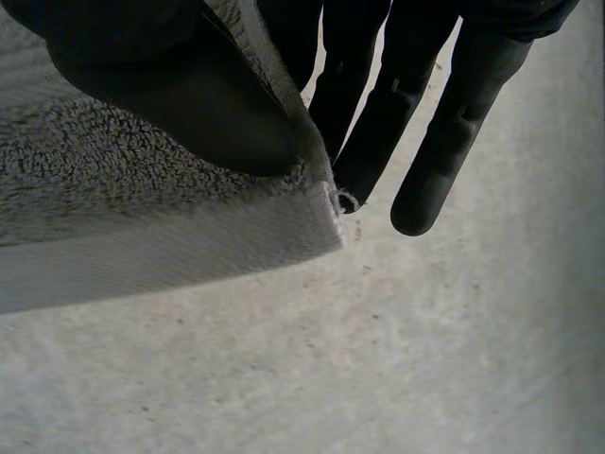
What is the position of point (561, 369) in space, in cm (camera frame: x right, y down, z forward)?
(77.8, 43.1, 109.1)

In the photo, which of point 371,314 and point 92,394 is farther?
point 371,314

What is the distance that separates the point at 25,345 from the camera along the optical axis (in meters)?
0.456

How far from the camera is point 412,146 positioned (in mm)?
738

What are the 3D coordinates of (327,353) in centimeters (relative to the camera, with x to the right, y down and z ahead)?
(5.1, 23.6, 67.8)

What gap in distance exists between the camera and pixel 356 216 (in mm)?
690

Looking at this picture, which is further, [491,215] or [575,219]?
[575,219]

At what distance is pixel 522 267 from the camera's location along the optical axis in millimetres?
955

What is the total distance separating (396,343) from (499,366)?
0.380 meters

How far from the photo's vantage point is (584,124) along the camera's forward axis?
103.5cm

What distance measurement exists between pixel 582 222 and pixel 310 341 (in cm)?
94.4

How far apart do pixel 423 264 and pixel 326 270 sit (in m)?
0.244

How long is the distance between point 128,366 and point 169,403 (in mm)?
88

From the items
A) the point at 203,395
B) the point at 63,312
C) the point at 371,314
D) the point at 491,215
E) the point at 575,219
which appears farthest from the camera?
the point at 575,219

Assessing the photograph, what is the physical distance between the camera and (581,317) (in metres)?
1.126

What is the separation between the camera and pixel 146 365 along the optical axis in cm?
52.7

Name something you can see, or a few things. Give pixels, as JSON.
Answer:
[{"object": "towel", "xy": [143, 227]}]

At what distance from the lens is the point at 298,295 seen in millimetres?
639
